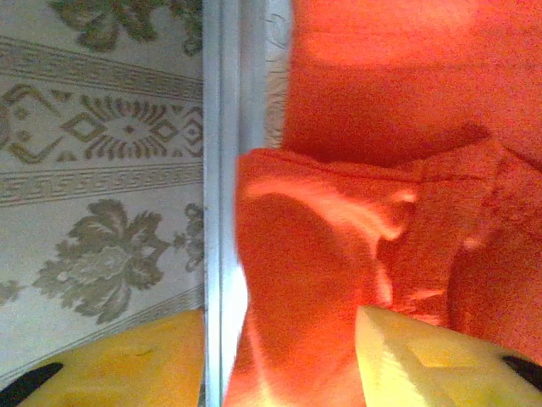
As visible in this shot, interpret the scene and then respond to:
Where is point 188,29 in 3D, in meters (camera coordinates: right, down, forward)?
(-0.052, -0.106, 0.199)

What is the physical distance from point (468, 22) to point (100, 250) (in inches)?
7.21

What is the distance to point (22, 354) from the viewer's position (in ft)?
0.485

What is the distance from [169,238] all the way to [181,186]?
1.36 inches

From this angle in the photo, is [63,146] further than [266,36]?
Yes

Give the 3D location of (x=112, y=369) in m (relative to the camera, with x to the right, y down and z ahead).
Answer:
(-0.036, 0.037, 0.072)

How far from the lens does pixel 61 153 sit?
15.0 cm

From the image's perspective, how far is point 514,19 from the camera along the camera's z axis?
8.6 cm

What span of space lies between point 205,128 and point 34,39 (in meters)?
0.101

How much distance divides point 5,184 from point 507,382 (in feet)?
0.570

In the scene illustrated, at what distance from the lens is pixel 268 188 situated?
0.260ft

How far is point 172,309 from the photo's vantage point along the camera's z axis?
220 millimetres

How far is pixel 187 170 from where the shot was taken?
0.706 ft

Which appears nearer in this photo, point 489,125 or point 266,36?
point 489,125

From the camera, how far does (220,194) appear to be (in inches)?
8.72

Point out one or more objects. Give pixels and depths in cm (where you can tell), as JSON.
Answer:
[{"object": "grey metal rail", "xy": [223, 169], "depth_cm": 21.6}, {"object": "orange-red t-shirt", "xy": [339, 247]}]

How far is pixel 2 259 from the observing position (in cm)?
13.7

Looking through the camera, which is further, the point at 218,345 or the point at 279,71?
the point at 218,345
